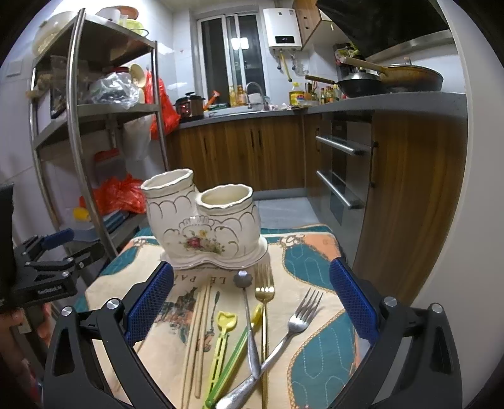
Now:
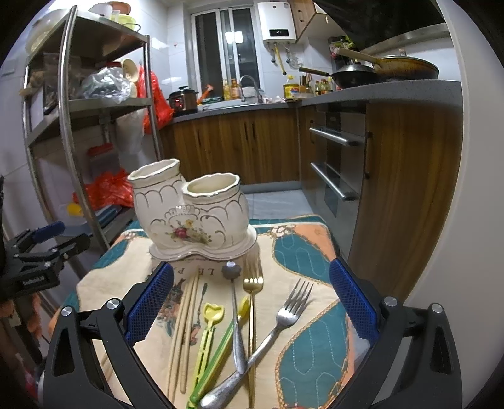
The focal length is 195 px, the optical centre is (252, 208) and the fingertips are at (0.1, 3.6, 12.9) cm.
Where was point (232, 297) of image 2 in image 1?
[244, 305]
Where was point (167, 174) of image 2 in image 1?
[181, 185]
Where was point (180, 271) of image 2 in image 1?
[191, 279]
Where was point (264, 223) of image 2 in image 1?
[273, 233]
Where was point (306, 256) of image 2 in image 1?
[314, 265]
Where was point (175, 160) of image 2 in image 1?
[189, 171]
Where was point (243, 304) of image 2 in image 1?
[256, 312]
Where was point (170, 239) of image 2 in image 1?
[183, 248]
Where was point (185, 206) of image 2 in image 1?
[199, 216]
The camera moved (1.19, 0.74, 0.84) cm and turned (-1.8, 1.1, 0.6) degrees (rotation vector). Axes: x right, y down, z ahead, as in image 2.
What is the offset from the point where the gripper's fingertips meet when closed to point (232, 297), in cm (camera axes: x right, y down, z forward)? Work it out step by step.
Match in image 1: (244, 305)
Lens distortion: small
Without the rotation = (244, 305) rotated by (1.8, -1.1, -0.6) degrees = (241, 298)
Parallax in x = 241 - 232 = 9 px, too small to triangulate
Depth by eye ≈ 22.9 cm
Right of the camera ≈ -2.6 cm
Down from the camera ≈ 11.4 cm
From the fingertips = (right, down, depth) - fingertips = (-2.6, 11.4, 22.9) - (0.1, 3.6, 12.9) = (-2.7, 7.8, 10.0) cm
Between the fingers? no
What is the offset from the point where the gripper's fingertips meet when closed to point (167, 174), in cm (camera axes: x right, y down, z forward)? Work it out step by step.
Match in image 1: (181, 185)
Lens distortion: too large to triangulate
Depth by eye ≈ 23.7 cm
Right of the camera ≈ -11.2 cm
Down from the camera ≈ -4.5 cm
From the fingertips = (right, down, depth) - fingertips = (-11.2, -4.5, 23.7) - (0.1, 3.6, 12.9) = (-11.3, -8.1, 10.8) cm
Between the fingers? no
